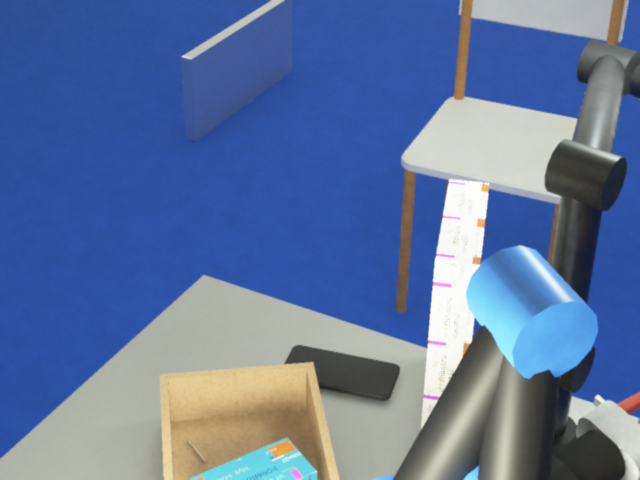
**Question:** Looking from the camera, how much further away is the phone at pixel (x=348, y=372) than the spot at (x=594, y=156)? Measure in meters. Roughly is fine. Number only.
**Answer:** 0.4

**Question:** Looking from the camera, how much further away is the spot at (x=330, y=389) than the box at pixel (x=453, y=285)? Measure in meters. Roughly is fine. Number only.
**Answer:** 0.2

**Question:** Looking from the camera, how much further away is the spot at (x=466, y=211) than the spot at (x=475, y=353)? Measure in meters. Roughly is fine. Number only.
**Answer:** 0.3

**Question:** Guess how far the spot at (x=175, y=423) is from the lens. Measure in meters. Roughly is fine. Number only.
**Answer:** 1.5

